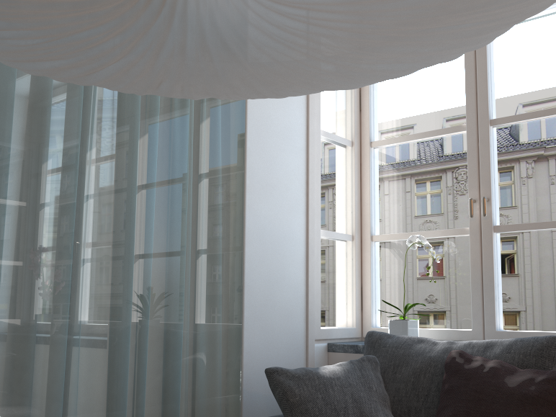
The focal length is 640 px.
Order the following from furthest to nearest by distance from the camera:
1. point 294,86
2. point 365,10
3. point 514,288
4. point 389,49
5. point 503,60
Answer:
point 514,288 → point 503,60 → point 294,86 → point 389,49 → point 365,10

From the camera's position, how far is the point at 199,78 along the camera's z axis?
4.40ft

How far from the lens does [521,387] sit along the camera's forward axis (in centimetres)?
212

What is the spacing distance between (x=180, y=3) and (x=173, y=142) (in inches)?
56.4

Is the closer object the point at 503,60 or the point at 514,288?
the point at 503,60

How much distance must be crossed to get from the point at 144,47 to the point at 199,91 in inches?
10.3

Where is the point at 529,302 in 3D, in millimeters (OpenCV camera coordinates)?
(22883, 8510, 57127)

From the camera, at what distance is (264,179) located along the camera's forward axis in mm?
2951

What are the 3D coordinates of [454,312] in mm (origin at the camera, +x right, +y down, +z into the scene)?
(17203, 10160, 61262)

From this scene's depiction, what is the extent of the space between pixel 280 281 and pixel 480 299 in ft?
3.20

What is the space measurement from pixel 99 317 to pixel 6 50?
1191mm

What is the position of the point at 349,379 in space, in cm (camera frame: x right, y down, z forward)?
(28, 67, 244)

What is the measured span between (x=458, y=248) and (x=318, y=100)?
201 ft

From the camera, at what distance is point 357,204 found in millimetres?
3534

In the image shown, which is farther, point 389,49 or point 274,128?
point 274,128

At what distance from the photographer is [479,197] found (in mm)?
3128

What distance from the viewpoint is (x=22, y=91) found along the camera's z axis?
2.07 meters

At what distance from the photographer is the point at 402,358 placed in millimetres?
2564

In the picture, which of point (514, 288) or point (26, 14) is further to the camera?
point (514, 288)

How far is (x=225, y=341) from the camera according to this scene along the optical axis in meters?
2.66

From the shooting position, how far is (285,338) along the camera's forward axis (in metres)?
2.96

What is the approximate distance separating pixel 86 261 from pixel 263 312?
94 cm

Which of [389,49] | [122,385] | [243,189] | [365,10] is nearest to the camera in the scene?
[365,10]
